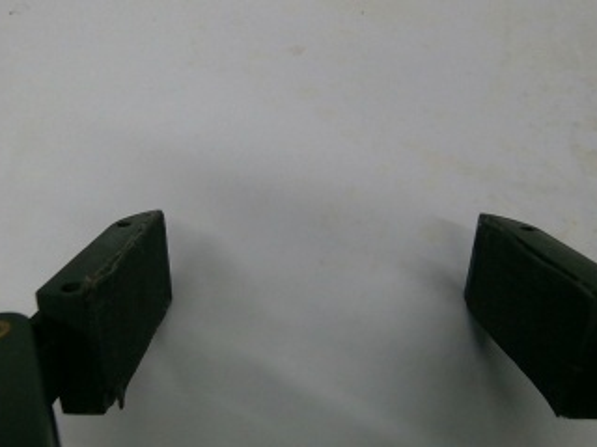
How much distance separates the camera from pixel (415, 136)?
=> The camera is 133 millimeters from pixel (415, 136).
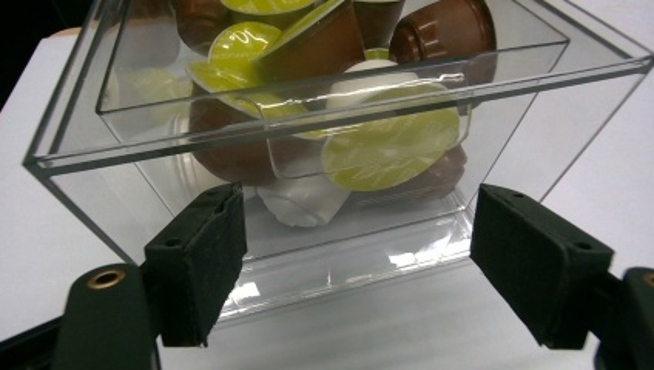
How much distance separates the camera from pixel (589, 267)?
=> The camera is 69 millimeters from pixel (589, 267).
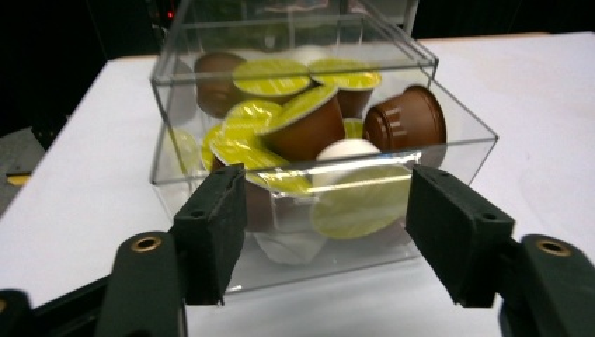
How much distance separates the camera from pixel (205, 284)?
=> The camera is 78 millimeters from pixel (205, 284).
